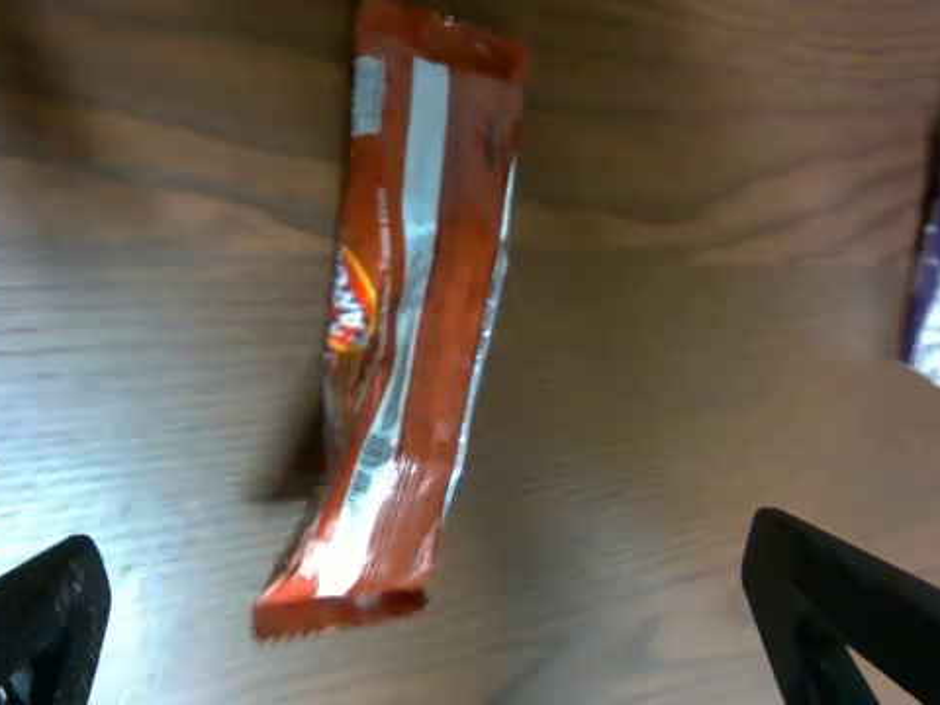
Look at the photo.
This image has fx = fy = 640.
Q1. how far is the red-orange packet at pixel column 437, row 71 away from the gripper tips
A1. Around 13 centimeters to the red-orange packet at pixel column 437, row 71.

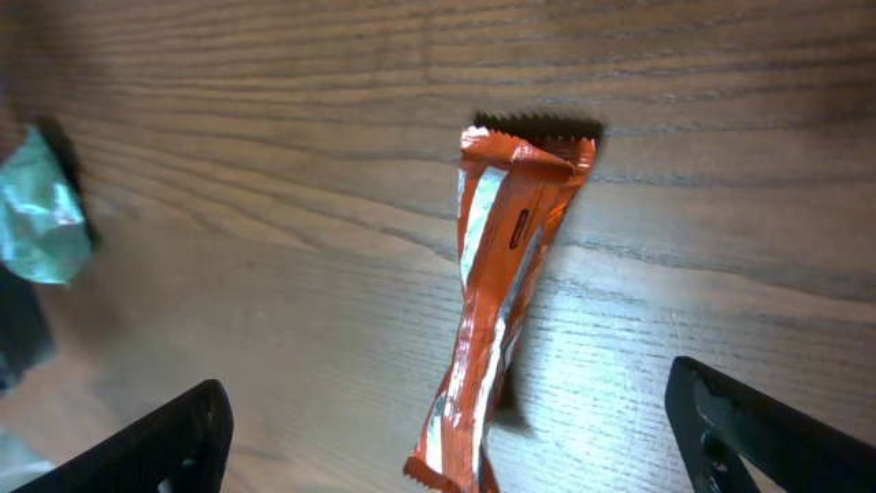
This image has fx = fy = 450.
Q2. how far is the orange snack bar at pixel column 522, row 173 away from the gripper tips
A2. Around 9 centimeters to the orange snack bar at pixel column 522, row 173.

